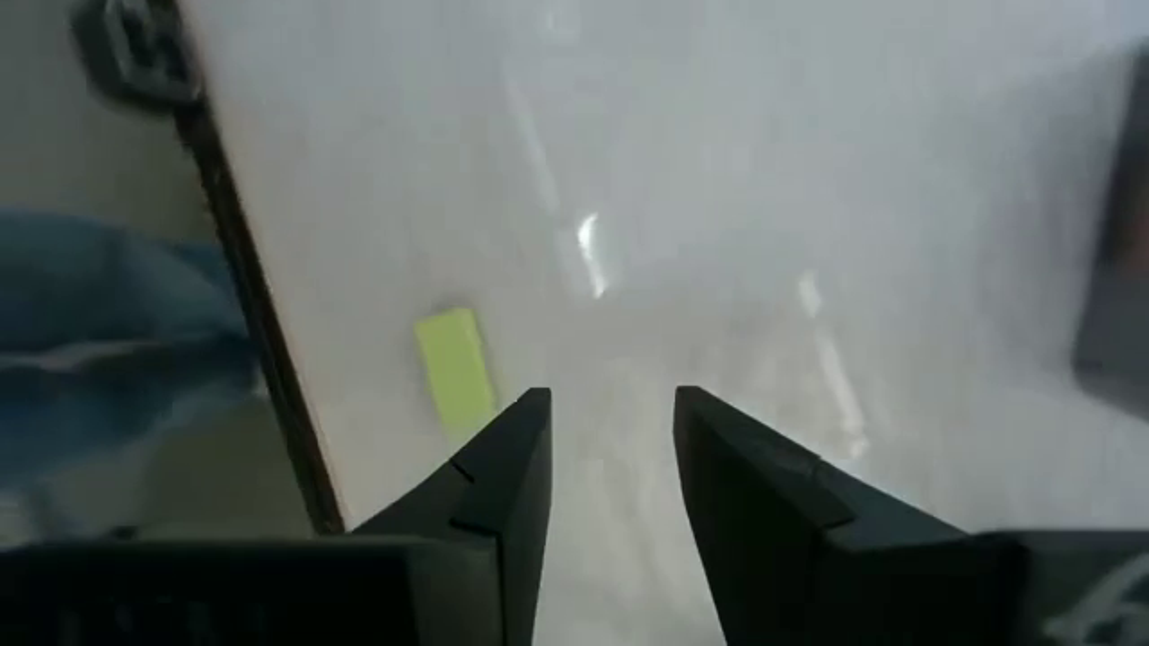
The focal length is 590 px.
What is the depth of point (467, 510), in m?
0.063
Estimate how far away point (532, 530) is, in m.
0.079
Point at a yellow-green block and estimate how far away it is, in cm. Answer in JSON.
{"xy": [449, 338], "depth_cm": 31.4}
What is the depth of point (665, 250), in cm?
30.3
